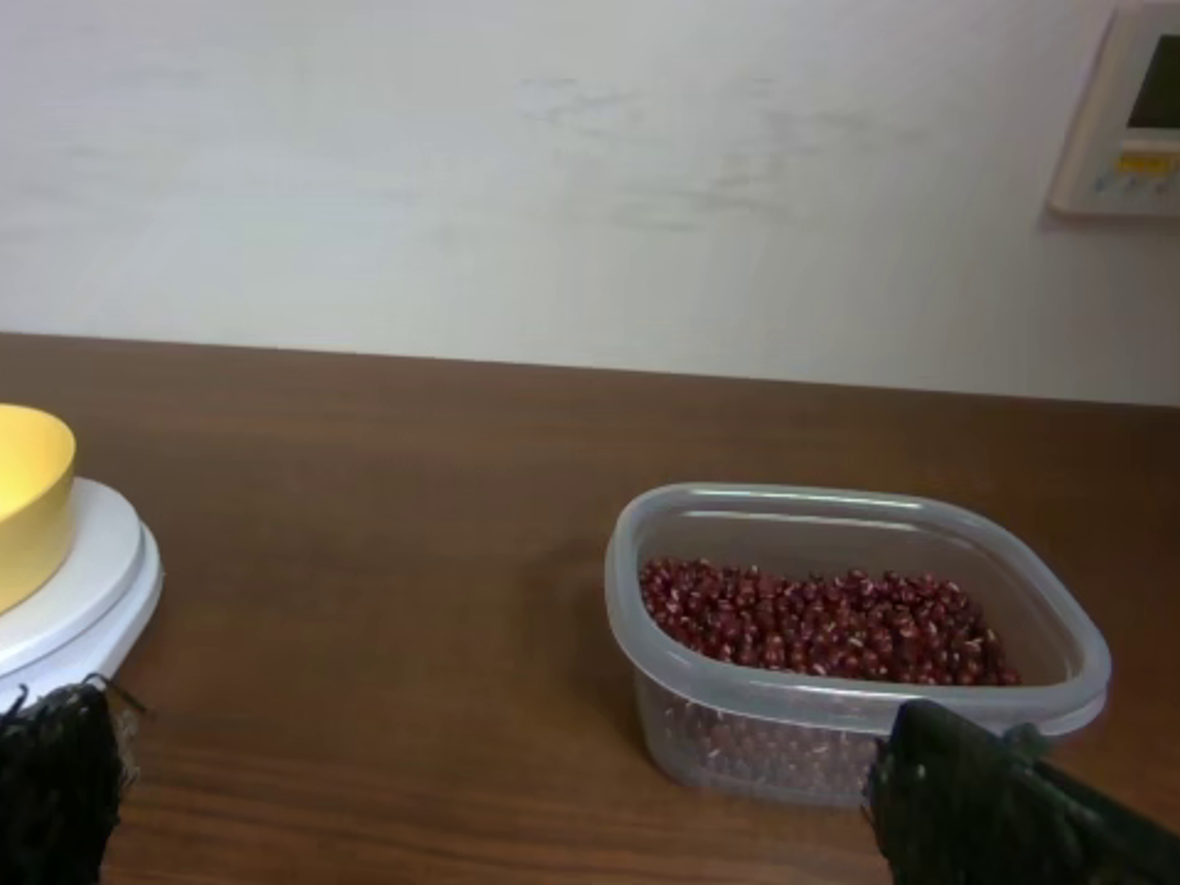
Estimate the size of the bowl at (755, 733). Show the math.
Actual span ≈ 15.8 cm
Opposite edges: (620, 644), (1105, 644)
Apparent span = 1105 - 620 = 485 px
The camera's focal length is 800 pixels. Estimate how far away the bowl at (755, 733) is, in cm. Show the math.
Depth = focal length × actual span / apparent span = 800 × 15.8 / 485 = 26.1 cm
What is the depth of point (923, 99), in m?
0.52
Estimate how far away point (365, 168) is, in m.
0.57
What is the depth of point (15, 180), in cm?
59.4
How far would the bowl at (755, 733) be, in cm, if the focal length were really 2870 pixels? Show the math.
Depth = focal length × actual span / apparent span = 2870 × 15.8 / 485 = 93.5 cm
